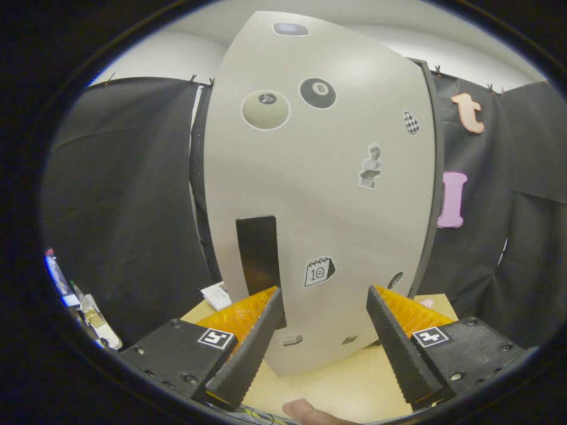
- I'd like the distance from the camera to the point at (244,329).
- The point at (244,329) has a depth from the camera of 3.5 inches.
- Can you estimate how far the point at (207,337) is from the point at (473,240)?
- The point at (473,240) and the point at (207,337) are 46.0 inches apart.
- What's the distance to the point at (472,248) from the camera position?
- The picture puts the point at (472,248) at a depth of 25.0 inches.
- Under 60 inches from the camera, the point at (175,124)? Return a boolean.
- true
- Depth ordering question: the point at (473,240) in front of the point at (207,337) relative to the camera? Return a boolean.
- false
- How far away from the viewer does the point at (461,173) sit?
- In camera coordinates, the point at (461,173) has a depth of 25.1 inches.
